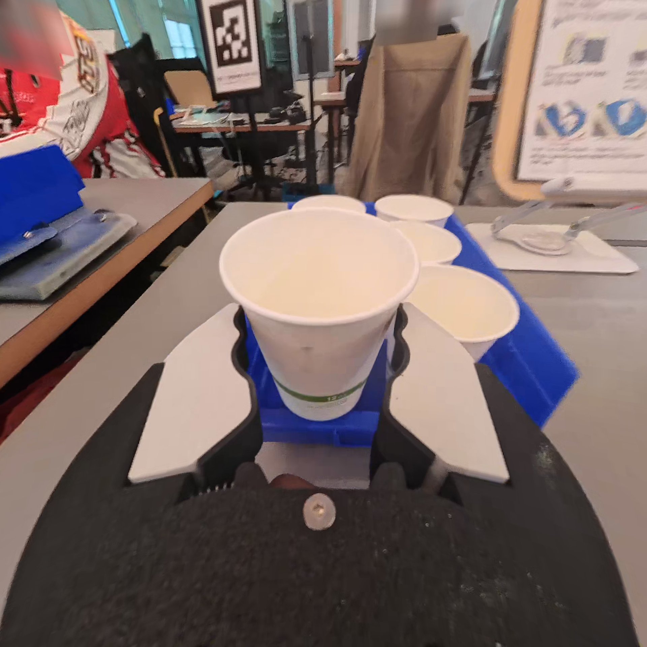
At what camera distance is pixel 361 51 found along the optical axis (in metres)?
3.093

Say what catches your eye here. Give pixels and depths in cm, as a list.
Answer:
- blue bin (525,357): 20.0 cm
- blue case (35,196): 44.4 cm
- white paper cup (316,336): 9.9 cm

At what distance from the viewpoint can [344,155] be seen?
11.210 ft

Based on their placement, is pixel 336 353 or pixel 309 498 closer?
pixel 309 498

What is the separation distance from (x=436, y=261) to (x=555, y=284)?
0.963ft

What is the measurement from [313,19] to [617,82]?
1.640 m

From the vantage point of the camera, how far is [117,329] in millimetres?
346

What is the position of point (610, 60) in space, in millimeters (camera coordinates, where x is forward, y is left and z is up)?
(300, -316, 290)

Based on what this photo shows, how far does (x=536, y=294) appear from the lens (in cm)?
38.6

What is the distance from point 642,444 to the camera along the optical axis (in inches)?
9.10

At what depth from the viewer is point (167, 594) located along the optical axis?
40 millimetres

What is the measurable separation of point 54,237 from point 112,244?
88mm

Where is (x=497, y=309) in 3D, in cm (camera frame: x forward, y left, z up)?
(19.2, -12.3, 1.0)

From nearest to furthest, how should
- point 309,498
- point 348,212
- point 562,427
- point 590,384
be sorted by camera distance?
point 309,498 < point 348,212 < point 562,427 < point 590,384

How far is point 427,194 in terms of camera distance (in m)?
1.720

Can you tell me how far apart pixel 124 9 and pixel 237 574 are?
7.893 metres

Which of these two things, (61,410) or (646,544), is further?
(61,410)

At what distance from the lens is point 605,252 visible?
457mm
